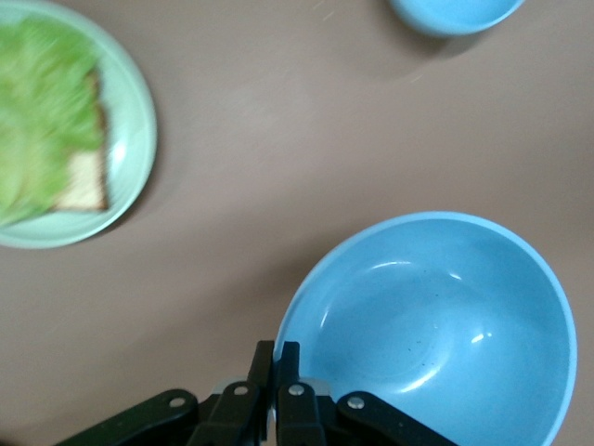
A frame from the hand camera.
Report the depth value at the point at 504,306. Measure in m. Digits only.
0.180

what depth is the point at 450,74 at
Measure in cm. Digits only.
35.7

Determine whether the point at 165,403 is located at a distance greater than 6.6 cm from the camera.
Yes

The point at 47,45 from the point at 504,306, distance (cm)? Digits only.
36.8

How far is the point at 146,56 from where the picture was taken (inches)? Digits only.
12.6

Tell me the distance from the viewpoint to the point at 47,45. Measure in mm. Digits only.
282

